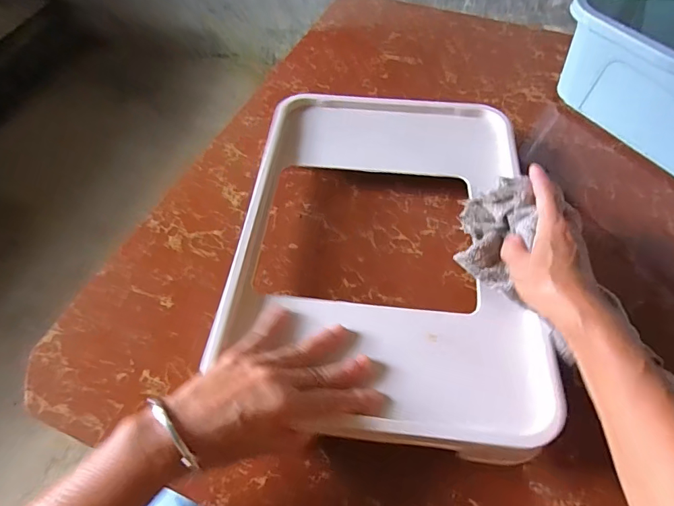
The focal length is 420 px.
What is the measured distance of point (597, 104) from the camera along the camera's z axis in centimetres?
54.6

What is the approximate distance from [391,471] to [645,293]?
0.313 meters

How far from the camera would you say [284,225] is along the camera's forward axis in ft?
1.541

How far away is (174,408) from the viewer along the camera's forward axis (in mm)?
282

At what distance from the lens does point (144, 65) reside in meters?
1.690

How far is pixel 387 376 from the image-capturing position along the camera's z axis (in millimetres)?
342

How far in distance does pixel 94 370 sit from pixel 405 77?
547mm

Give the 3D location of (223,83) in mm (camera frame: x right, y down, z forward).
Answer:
(-479, -715, 1783)

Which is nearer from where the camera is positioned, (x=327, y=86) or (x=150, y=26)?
(x=327, y=86)

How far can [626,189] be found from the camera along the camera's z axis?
502 mm

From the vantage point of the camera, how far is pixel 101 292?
42.3cm

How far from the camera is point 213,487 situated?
328 mm

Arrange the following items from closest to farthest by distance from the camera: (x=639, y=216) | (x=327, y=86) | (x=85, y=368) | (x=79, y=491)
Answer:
(x=79, y=491) → (x=85, y=368) → (x=639, y=216) → (x=327, y=86)

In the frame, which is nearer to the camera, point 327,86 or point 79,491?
point 79,491

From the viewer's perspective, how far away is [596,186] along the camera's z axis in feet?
1.650

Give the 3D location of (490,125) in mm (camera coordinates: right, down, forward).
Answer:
(186, -154, 513)

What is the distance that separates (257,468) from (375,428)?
0.101m

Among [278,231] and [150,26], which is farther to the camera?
[150,26]

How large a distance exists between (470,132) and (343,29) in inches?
13.20

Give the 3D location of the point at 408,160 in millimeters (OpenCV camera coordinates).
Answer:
(88, -114, 521)

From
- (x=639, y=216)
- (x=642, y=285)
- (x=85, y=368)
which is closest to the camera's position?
(x=85, y=368)

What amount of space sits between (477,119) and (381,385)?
1.158 ft

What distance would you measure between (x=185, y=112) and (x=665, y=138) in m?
1.681
